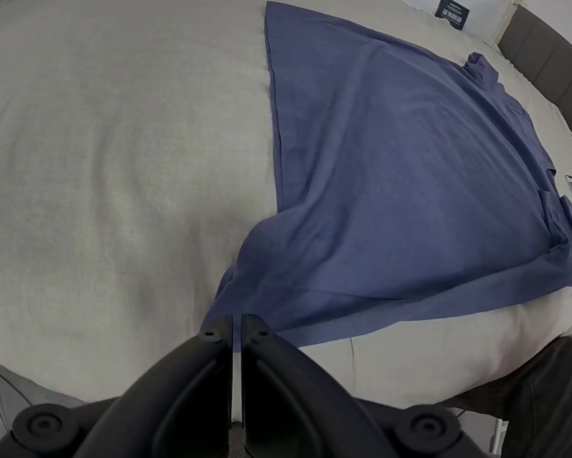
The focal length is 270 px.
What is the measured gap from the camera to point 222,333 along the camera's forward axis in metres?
0.093

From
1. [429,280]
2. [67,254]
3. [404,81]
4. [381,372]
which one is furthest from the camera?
[404,81]

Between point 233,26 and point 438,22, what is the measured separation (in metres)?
0.908

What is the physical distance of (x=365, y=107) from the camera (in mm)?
282

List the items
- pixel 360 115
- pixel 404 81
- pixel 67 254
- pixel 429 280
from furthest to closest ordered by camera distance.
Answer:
pixel 404 81 > pixel 360 115 > pixel 429 280 > pixel 67 254

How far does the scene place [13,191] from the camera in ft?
0.479

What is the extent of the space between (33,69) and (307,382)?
44.1 centimetres

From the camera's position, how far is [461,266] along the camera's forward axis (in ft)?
0.765

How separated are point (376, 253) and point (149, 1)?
0.547 m

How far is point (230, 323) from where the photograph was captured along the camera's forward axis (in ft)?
0.335

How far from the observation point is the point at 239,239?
184 millimetres

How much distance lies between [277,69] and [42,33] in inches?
16.95

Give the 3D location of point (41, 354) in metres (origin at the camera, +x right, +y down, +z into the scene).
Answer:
(-0.158, 0.094, 0.118)

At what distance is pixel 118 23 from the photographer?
0.274 meters

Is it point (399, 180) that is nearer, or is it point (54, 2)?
point (399, 180)

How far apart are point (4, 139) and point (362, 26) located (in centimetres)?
58.5

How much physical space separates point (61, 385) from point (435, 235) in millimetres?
326

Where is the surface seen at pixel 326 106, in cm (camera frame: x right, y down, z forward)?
(4.6, -12.7, 26.4)

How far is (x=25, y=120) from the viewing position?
172 millimetres

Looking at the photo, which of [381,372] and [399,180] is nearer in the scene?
[381,372]

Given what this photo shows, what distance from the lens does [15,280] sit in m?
0.126

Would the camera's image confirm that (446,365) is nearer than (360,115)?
Yes

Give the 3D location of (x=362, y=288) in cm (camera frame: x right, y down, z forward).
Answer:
(5.8, 4.5, 19.8)
